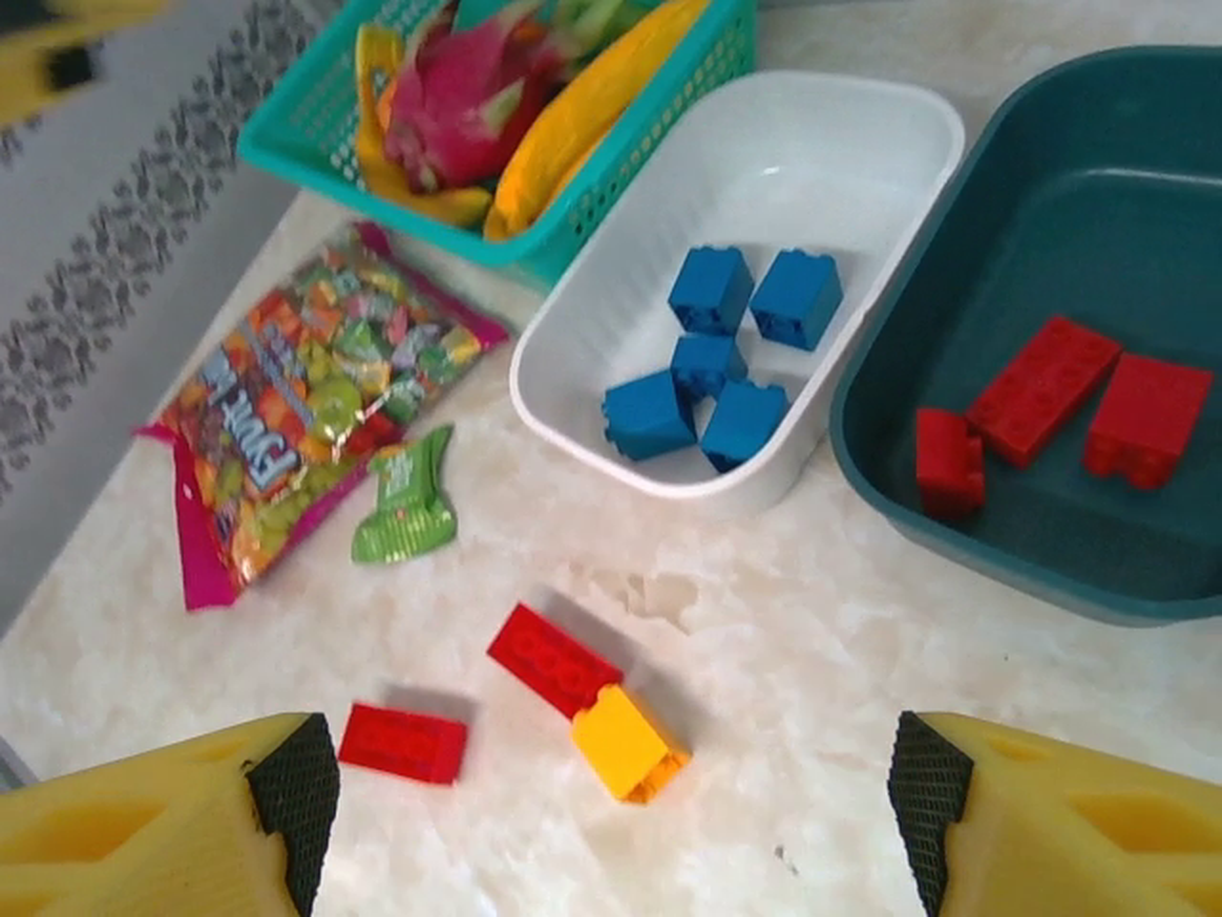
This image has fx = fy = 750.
the yellow-orange lego at (x=631, y=742) est. width: 3.3 cm
the yellow-orange lego at (x=631, y=742) length: 4.9 cm
camera-to-yellow-orange lego at (x=631, y=742) distance: 32.6 cm
